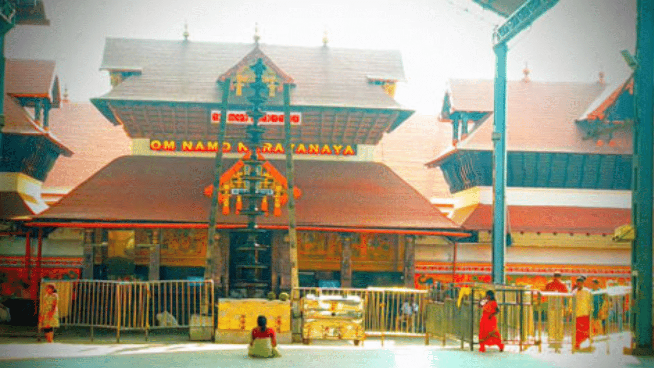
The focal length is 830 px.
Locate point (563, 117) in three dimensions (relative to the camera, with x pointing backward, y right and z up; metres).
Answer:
(-31.81, 9.10, 2.56)

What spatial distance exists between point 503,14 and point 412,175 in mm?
12118

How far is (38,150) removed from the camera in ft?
99.0

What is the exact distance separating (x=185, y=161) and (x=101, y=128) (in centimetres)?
1124

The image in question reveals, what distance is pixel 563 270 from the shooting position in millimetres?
29766

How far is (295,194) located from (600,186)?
11.5m

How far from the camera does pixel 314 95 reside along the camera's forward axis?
28859 mm

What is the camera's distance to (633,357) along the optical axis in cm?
1723

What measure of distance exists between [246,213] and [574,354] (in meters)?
9.12

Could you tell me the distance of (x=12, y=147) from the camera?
29.6 m

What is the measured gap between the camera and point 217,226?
83.1 ft

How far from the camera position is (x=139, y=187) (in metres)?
27.3

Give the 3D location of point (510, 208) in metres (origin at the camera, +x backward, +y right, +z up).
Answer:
(-29.70, 6.59, -0.89)

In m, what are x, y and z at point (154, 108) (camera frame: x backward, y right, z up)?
(-27.94, -5.82, 2.56)

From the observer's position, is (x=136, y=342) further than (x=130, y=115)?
No

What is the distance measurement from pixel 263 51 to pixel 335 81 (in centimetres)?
338

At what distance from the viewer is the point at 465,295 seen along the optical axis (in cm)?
1845

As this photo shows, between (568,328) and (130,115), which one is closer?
(568,328)

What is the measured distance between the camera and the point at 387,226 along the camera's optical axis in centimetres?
2612

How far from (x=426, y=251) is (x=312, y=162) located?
5.21 meters
